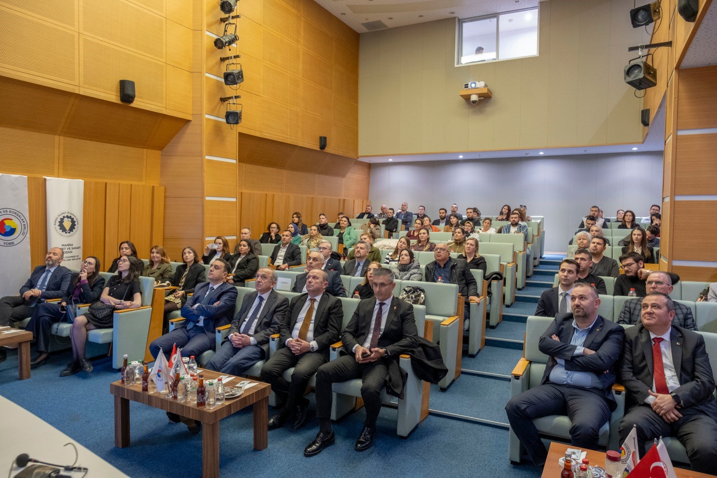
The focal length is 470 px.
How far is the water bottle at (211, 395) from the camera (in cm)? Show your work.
Edges: (210, 379), (210, 408)
Physical span: about 16.0 cm
Span in pixels = 408 - 379 = 29 px
Depth = focal length * physical span / span in pixels = 470 * 16.0 / 29 = 259.3 cm
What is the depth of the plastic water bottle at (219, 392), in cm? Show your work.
Edges: (218, 377), (220, 403)
Physical span: about 15.3 cm
Span in pixels = sqrt((220 - 218)^2 + (403 - 377)^2) = 26 px
Depth = focal length * physical span / span in pixels = 470 * 15.3 / 26 = 276.6 cm
